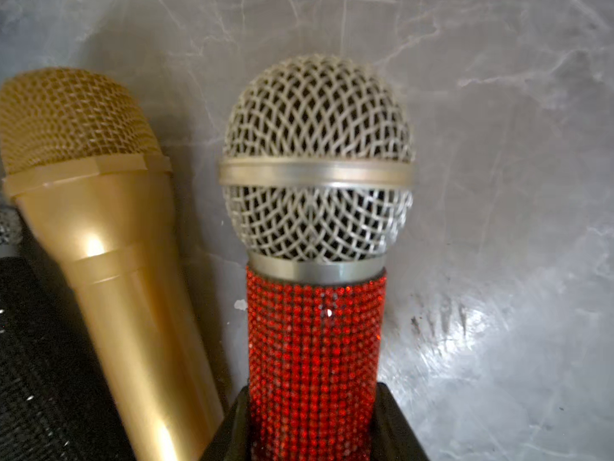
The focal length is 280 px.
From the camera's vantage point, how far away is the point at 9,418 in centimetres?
10.7

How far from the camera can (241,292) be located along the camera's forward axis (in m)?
0.127

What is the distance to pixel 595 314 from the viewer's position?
0.107m

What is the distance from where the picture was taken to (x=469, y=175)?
0.109 metres

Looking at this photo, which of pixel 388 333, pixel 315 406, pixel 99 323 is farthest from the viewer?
pixel 388 333

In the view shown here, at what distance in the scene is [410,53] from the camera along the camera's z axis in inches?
4.26

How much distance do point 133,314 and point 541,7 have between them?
0.173 meters

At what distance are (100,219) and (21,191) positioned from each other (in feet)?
0.078

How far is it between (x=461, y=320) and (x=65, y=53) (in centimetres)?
20.3

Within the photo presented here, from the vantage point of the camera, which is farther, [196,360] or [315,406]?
[196,360]

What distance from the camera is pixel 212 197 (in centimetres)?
12.5

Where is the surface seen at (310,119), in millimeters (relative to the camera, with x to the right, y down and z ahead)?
(1, -22, 62)

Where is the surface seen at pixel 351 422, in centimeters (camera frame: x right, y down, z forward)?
(1.1, 4.5, 7.1)

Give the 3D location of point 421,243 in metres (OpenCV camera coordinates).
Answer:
(0.045, 0.005, 0.114)

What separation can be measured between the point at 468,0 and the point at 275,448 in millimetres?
148

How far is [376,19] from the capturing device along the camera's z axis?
0.109 m

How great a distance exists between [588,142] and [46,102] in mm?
181

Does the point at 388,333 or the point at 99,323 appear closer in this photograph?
the point at 99,323

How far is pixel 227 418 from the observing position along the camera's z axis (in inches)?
3.08

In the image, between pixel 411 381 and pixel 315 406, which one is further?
pixel 411 381

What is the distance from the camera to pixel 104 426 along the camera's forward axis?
12.0cm

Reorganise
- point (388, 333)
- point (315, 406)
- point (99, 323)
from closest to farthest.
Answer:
point (315, 406) < point (99, 323) < point (388, 333)
